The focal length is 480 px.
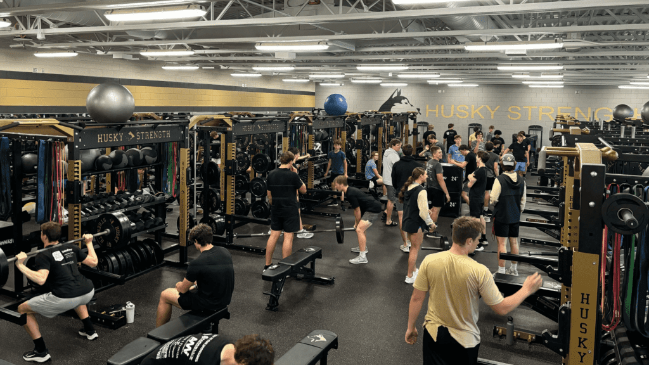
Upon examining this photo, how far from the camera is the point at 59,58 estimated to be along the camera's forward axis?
12.2m

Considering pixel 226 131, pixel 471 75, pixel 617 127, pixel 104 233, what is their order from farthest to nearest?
1. pixel 471 75
2. pixel 617 127
3. pixel 226 131
4. pixel 104 233

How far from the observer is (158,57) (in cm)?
1216

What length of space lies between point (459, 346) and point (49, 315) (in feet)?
10.7

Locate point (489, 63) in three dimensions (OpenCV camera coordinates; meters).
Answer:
(3.67, -2.66, 10.73)

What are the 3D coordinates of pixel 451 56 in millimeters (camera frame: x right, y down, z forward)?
(2505, -2480, 9516)

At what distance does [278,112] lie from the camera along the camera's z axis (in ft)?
67.9

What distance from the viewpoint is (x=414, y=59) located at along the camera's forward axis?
11320 mm

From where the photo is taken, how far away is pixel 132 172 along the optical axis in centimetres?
695

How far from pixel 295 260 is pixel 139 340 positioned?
2275mm

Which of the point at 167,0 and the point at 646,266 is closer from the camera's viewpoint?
the point at 646,266

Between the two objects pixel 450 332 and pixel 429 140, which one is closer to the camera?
pixel 450 332

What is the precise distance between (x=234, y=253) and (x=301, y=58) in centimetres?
519

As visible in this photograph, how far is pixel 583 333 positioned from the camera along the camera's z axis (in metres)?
2.37

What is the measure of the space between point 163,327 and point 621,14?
26.0ft

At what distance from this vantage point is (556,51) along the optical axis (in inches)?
361

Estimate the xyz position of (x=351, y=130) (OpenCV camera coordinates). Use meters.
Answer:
(0.72, -1.38, 12.86)

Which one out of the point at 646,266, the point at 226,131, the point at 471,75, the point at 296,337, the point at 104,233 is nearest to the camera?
the point at 646,266

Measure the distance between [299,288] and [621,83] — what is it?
15632mm

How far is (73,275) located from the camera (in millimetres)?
4055

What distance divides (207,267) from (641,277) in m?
2.82

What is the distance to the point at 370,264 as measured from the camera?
6496mm

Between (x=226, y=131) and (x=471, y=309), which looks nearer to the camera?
(x=471, y=309)
